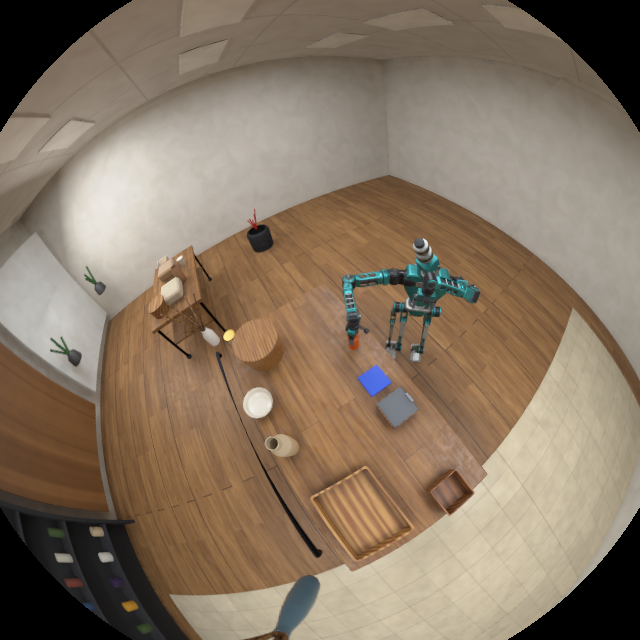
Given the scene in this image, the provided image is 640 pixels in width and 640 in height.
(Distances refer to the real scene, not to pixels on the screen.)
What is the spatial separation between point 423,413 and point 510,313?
2.342 m

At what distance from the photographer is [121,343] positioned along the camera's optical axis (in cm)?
312.3

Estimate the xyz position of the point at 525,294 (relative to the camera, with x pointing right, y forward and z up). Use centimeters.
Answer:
(309.9, 234.5, 38.5)

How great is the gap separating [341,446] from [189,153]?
465.3 cm

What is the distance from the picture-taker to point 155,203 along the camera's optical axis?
2940mm

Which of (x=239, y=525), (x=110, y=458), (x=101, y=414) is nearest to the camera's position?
(x=239, y=525)

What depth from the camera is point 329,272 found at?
3.133 m

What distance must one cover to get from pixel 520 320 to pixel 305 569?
12.378 ft

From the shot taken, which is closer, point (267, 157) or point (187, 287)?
point (187, 287)

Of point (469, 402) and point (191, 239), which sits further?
point (191, 239)

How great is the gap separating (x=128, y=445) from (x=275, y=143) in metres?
5.725

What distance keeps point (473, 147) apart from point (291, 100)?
362.0cm

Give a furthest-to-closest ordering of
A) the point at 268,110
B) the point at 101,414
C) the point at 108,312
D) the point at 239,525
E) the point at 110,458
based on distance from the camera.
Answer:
1. the point at 108,312
2. the point at 268,110
3. the point at 101,414
4. the point at 110,458
5. the point at 239,525

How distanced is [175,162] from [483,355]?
214.95 inches

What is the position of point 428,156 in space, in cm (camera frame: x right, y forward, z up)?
(248.3, 372.5, 374.1)

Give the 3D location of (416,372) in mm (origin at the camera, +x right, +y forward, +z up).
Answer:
(992, 2110, -540)

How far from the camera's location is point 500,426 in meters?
1.563

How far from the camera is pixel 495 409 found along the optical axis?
167.7cm

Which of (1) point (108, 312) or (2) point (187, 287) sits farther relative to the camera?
(1) point (108, 312)

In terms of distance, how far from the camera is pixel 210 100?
7.021ft

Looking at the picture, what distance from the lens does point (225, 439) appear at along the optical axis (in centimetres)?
199.1

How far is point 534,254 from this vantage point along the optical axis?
2.758 metres

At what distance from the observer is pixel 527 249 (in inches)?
112.36
